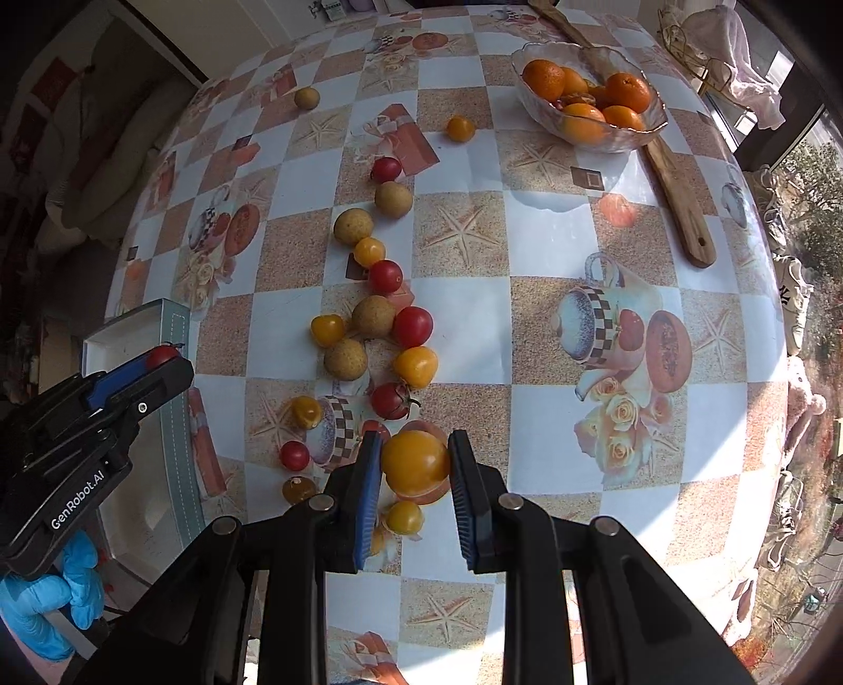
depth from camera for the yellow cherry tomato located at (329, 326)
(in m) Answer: 0.191m
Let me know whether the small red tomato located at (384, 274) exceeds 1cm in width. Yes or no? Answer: yes
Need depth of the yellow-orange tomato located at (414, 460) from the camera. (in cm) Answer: 10.3cm
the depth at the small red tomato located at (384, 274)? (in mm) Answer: 186mm
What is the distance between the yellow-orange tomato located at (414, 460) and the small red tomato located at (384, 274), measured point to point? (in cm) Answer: 11.9cm
